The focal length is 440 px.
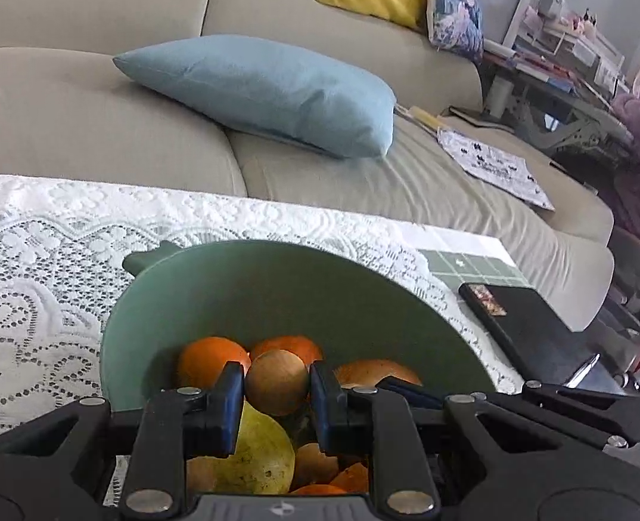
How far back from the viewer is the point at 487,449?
0.07 meters

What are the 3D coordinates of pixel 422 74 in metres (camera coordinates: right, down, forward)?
(0.335, -0.586, 1.304)

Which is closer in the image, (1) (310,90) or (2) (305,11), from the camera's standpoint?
(1) (310,90)

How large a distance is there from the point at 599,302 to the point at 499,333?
33.95 inches

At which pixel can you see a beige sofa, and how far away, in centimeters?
(40, 106), 49.6 centimeters

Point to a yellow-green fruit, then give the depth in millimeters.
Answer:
(263, 450), 170 millimeters

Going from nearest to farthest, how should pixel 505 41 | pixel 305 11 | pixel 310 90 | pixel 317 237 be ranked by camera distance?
pixel 317 237, pixel 310 90, pixel 305 11, pixel 505 41

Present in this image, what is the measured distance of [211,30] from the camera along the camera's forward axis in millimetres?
1008

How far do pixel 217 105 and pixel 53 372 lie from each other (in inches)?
20.01

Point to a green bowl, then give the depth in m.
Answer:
[279,285], 0.267 m

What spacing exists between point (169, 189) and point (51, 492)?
425 millimetres

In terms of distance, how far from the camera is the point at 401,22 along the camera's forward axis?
123.9 centimetres

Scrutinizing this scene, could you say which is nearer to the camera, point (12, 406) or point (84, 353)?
point (12, 406)

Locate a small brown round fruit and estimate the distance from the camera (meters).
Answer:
(276,382), 0.147 meters

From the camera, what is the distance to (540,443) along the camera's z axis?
0.07 metres

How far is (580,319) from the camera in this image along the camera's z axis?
1.02 meters

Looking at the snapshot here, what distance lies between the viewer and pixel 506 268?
592mm

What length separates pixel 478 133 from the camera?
1.22m

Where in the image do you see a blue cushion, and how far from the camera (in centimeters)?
(267, 91), 61.7 centimeters

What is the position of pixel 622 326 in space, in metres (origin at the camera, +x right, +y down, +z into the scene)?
(1.178, 0.245, 1.419)

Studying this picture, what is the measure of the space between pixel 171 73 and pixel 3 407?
55.7 centimetres

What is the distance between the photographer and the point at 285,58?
0.66 metres
